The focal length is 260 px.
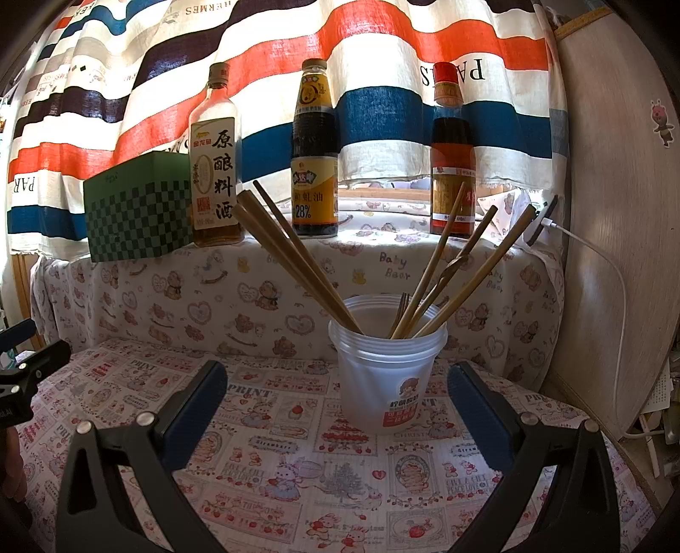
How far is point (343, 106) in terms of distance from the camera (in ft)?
0.79

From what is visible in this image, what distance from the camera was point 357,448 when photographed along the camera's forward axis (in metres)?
0.19

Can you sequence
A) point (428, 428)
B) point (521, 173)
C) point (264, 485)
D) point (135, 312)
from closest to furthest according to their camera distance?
point (264, 485) < point (428, 428) < point (521, 173) < point (135, 312)

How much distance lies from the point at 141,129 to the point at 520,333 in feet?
2.20

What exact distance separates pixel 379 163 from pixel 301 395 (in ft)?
0.83

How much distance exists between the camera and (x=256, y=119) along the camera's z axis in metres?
0.28

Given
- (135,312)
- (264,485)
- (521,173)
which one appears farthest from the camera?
(135,312)

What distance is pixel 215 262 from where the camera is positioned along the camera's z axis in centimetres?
28.3

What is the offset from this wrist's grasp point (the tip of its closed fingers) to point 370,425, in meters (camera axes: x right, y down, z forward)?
(0.027, 0.083, 0.072)

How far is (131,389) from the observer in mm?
224

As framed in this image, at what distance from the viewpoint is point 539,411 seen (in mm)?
198

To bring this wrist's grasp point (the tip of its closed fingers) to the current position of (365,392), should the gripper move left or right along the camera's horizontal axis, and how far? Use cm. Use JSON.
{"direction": "right", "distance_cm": 2.0}

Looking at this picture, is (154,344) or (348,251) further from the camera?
(154,344)

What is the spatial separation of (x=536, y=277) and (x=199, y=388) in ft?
1.17

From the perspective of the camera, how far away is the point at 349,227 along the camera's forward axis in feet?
1.18

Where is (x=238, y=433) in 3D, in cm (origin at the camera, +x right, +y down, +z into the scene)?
(-9.1, 13.3, 19.8)

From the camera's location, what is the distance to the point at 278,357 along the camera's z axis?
1.053ft

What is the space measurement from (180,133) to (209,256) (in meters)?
0.25

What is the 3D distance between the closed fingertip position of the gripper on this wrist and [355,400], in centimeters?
9.3

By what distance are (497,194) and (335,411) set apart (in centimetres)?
36.5

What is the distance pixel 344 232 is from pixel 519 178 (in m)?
0.25

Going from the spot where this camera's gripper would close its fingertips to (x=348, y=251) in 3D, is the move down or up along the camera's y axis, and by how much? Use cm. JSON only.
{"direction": "up", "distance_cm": 7.4}

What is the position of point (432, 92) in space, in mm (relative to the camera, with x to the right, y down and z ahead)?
(131, -272, 270)

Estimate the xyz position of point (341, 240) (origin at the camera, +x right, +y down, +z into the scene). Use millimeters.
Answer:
(3, -53, 287)

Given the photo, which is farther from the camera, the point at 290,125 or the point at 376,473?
the point at 290,125

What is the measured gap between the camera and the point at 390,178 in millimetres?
250

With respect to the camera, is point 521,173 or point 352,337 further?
point 521,173
